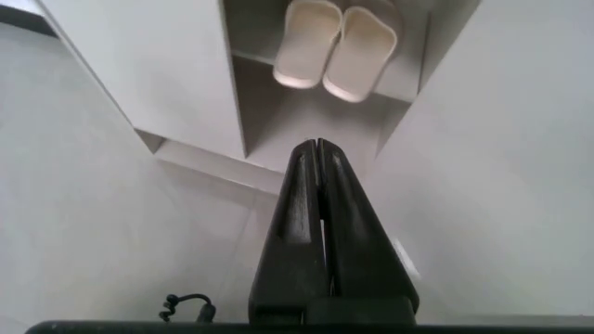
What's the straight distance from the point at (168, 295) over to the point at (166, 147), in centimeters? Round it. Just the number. 37
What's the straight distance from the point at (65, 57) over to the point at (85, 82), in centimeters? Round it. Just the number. 11
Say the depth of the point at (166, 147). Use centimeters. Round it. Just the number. 81
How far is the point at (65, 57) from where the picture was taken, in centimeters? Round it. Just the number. 87
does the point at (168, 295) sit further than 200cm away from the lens no
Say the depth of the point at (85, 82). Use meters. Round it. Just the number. 0.85
